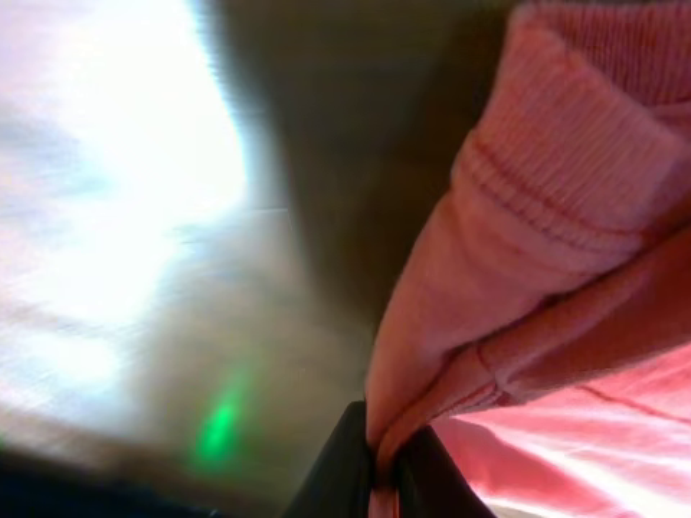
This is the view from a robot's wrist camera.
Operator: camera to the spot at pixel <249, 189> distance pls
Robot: 2.9 inches
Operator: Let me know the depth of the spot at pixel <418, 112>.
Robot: 2.5 inches
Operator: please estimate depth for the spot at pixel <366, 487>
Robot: 2.8 inches
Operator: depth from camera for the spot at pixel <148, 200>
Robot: 3.0 inches
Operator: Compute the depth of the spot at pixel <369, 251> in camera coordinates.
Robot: 3.2 inches
